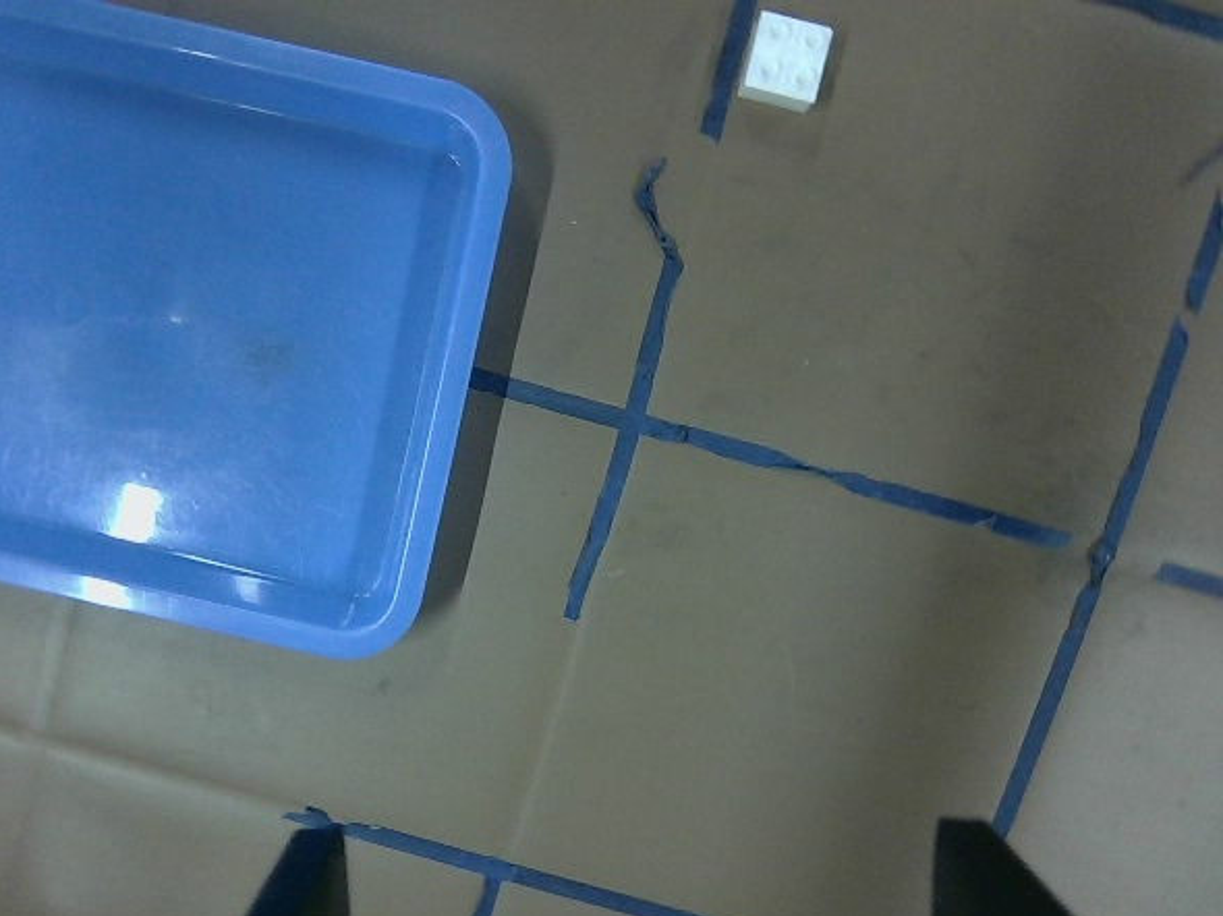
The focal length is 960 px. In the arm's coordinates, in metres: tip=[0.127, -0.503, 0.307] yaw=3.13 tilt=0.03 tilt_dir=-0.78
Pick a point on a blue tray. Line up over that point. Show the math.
Blue tray: at (197, 249)
Spot straight below the gripper: (604, 556)
Error right in the picture ≈ -0.191 m
Error up in the picture ≈ 0.152 m
Picture right, in the arm's axes = (cos(yaw), sin(yaw)) = (cos(3.13), sin(3.13)) = (-1.000, 0.012)
Picture up, in the arm's axes = (-sin(yaw), cos(yaw)) = (-0.012, -1.000)
Move = error right · picture right + error up · picture up = -0.191 · (-1.000, 0.012) + 0.152 · (-0.012, -1.000) = (0.189, -0.154) m
Target = tip + move = (0.127, -0.503) + (0.189, -0.154) = (0.316, -0.657) m
Length of the move = √(0.189² + (-0.154)²) = 0.244 m
Already lined up (within 0.02 m)? 0.244 ≥ 0.02, so no
